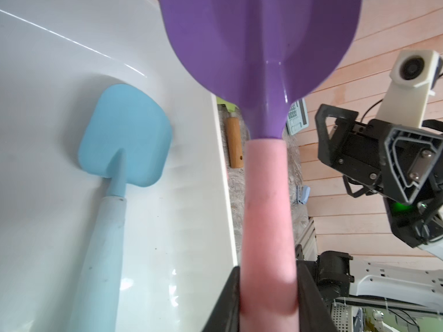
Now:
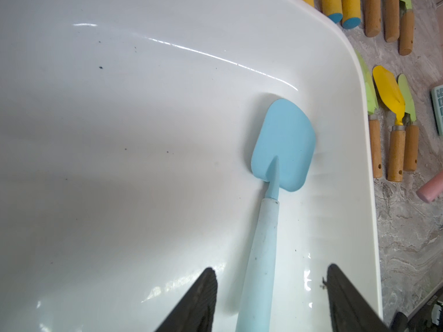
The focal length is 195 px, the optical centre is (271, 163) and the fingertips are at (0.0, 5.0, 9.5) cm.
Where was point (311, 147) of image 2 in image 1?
[167, 139]
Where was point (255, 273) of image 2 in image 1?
[90, 283]
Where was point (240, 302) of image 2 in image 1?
[70, 325]
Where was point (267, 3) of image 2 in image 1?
out of view
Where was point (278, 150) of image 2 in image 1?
[122, 143]
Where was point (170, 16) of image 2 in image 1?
out of view
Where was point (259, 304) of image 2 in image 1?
[99, 317]
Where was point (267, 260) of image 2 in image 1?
[109, 265]
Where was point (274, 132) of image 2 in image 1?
[114, 121]
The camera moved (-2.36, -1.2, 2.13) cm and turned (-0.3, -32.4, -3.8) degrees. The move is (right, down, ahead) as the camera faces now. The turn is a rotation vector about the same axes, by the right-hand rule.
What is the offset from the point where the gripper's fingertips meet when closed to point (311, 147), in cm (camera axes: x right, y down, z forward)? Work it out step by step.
In image 1: (167, 139)
Lens distortion: small
Corrected for the turn = (167, 139) rotated by (0.3, 32.4, 3.8) degrees = (287, 138)
Shift in x = 287 - 311 = -24 px
Pixels from centre = 287 - 271 = 16 px
Depth = (focal length · move right - pixels from centre · move ahead) / shift = (195 · (-2.36) - 16 · 2.13) / (-24) = (-460.2 - 34.08) / (-24) = -494.28 / (-24) = 20.6 cm
Right of the camera = (x - centre x) · depth / focal length = (311 - 271) · 20.6 / 195 = 4.2 cm
Down from the camera = (y - centre y) · depth / focal length = (147 - 163) · 20.6 / 195 = -1.7 cm
From the fingertips = (right, down, depth) - fingertips = (4.2, -1.7, 20.6) - (0.0, 5.0, 9.5) = (4.2, -6.7, 11.1) cm
Between the fingers? no
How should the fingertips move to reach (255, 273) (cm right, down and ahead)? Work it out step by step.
In image 1: (90, 283)
Lens distortion: small
Corrected for the turn = (90, 283) rotated by (0.3, 32.4, 3.8) degrees = (230, 245)
Shift in y = 245 - 273 = -28 px
Pixels from centre = 245 - 163 = 82 px
Depth = (focal length · move down - pixels from centre · move ahead) / shift = (195 · (-1.2) - 82 · 2.13) / (-28) = (-234 - 174.66) / (-28) = -408.66 / (-28) = 14.6 cm
Right of the camera ≈ -1.2 cm
Down from the camera ≈ 7.6 cm
From the fingertips = (right, down, depth) - fingertips = (-1.2, 7.6, 14.6) - (0.0, 5.0, 9.5) = (-1.2, 2.6, 5.1) cm
Between the fingers? no
